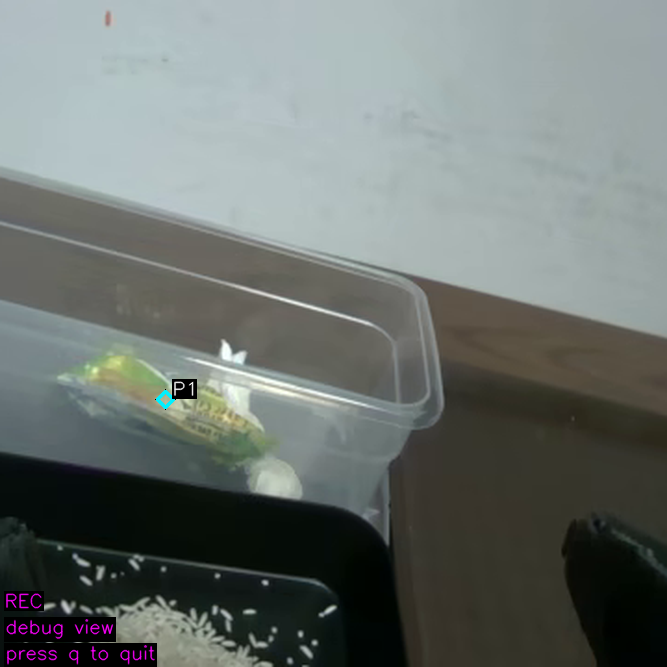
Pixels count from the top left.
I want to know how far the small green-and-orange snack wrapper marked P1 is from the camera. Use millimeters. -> The distance between the camera and the small green-and-orange snack wrapper marked P1 comes out to 252 millimeters.
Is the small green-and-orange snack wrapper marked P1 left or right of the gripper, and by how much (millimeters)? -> The lateral shift required before the jaws line up with the small green-and-orange snack wrapper marked P1 is 55 millimeters left.
